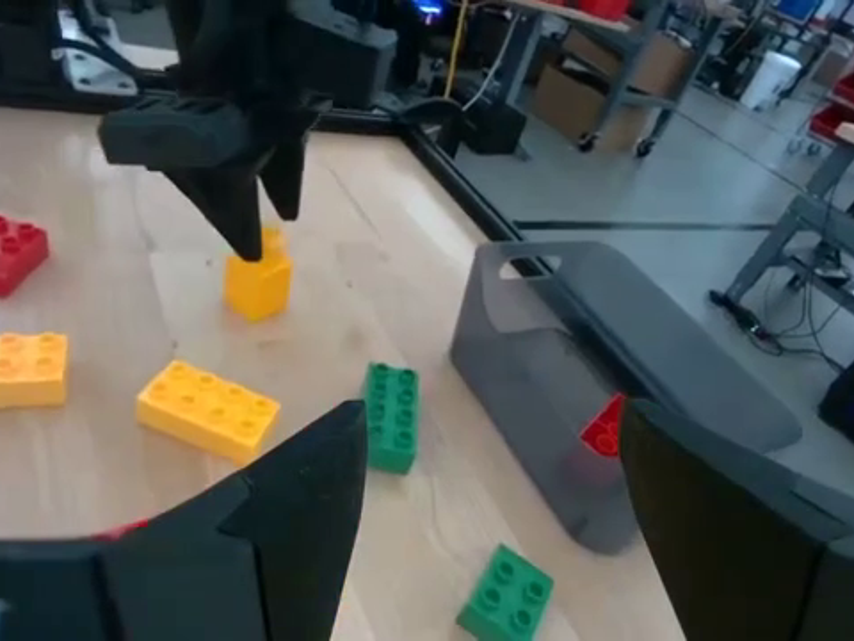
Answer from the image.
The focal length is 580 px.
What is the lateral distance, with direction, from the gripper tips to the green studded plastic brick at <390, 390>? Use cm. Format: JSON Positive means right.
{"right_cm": -3.7}
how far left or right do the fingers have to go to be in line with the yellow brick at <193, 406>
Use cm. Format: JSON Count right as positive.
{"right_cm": -13.1}
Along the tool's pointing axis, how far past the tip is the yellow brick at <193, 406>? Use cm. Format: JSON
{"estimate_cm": 15.6}
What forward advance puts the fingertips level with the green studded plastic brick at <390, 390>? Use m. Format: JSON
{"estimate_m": 0.206}
